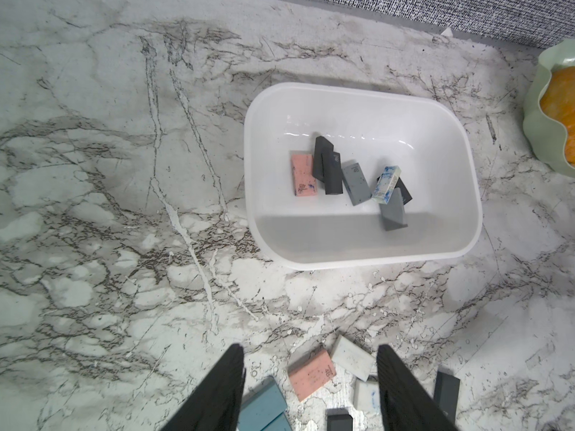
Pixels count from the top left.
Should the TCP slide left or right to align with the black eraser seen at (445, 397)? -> Hmm, right.
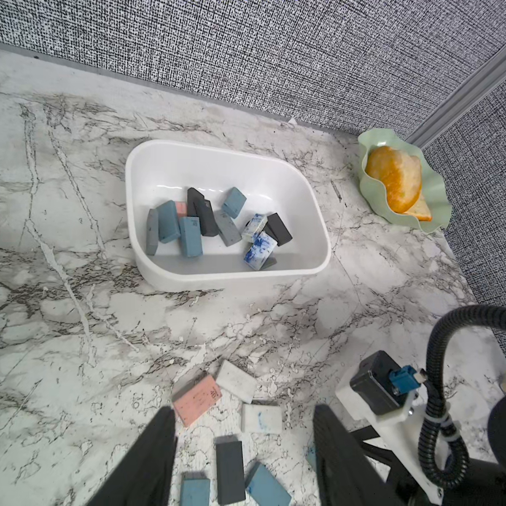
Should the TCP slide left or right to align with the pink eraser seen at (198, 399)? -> Hmm, left.
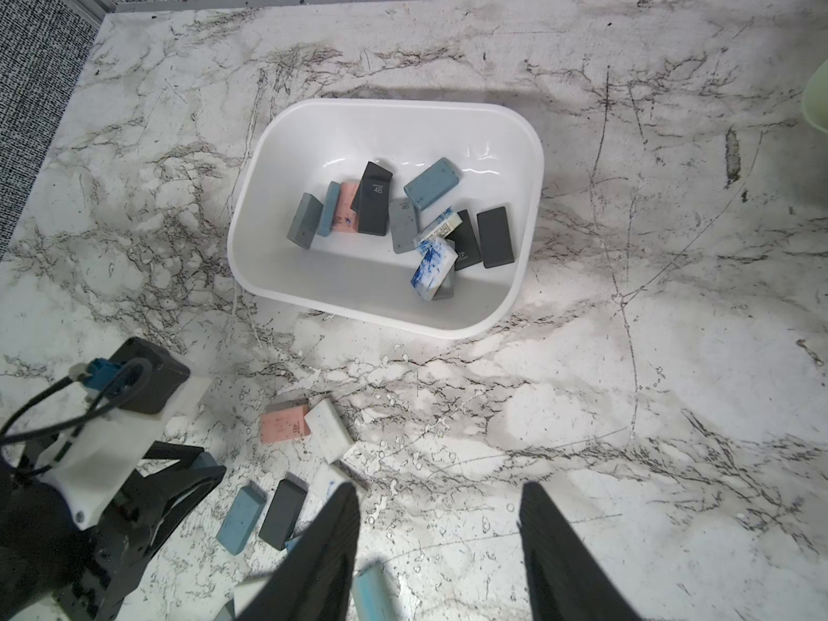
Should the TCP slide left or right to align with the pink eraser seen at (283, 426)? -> Hmm, left.
